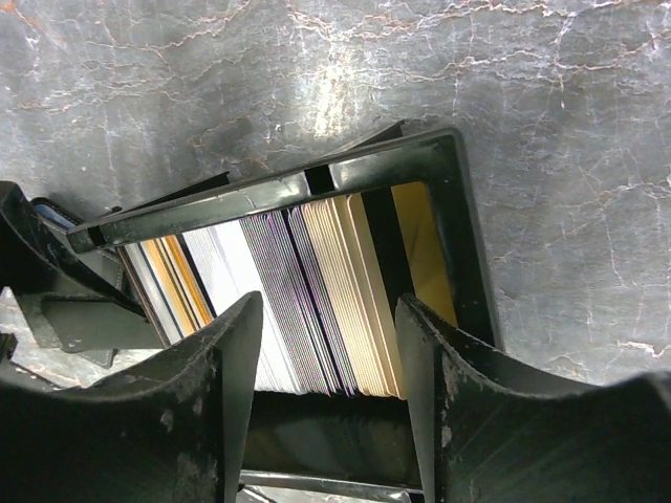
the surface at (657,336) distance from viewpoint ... 16.4cm.
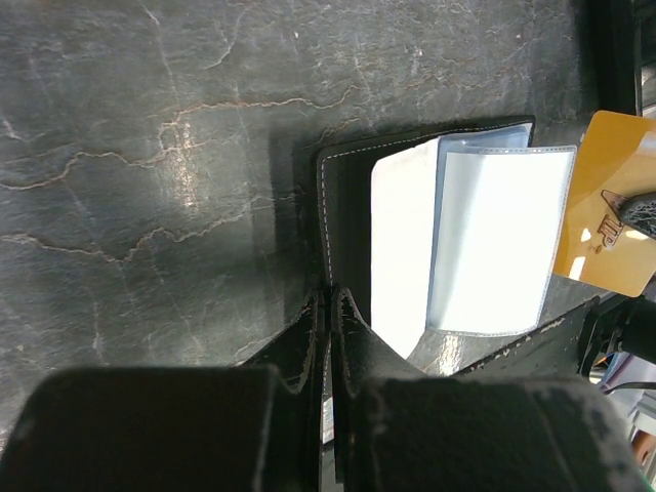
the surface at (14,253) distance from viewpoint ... 10.0cm.
